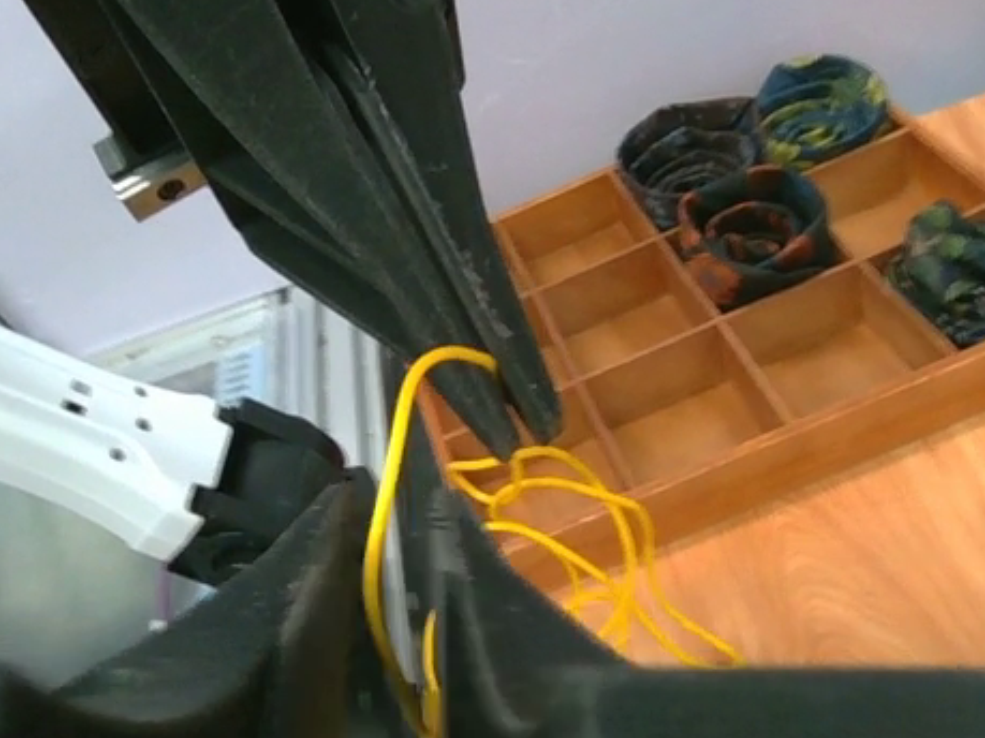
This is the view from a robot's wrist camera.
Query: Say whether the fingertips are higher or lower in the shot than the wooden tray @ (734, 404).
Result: Lower.
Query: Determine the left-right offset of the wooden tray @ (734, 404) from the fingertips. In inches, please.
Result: 7.0 in right.
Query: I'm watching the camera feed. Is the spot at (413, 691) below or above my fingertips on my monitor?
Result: Below.
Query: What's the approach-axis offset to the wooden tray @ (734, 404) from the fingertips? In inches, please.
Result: 10.0 in.
